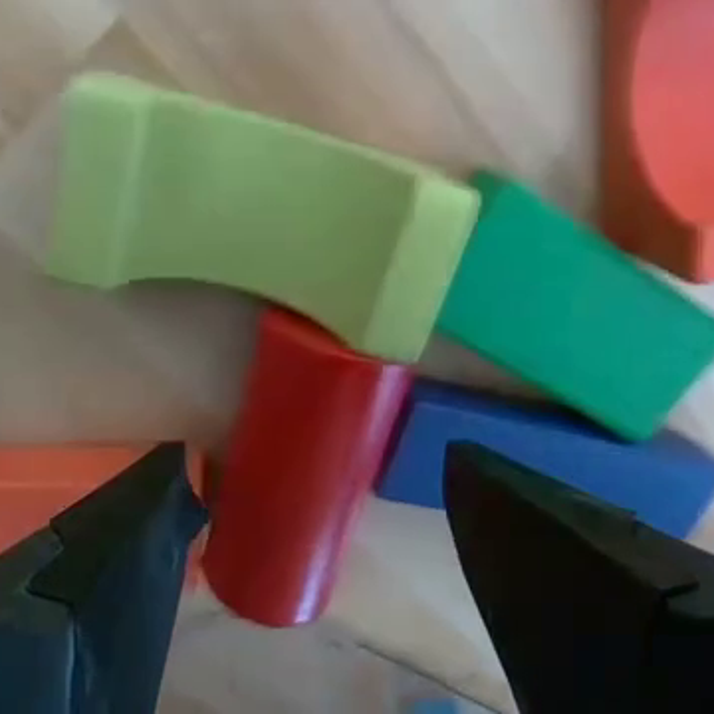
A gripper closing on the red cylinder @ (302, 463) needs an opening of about 2.8 centimeters.
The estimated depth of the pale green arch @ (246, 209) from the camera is 10.0 centimeters.
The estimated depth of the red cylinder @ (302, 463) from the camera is 11.6 centimeters.
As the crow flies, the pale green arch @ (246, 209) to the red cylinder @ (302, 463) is 4.6 centimeters.
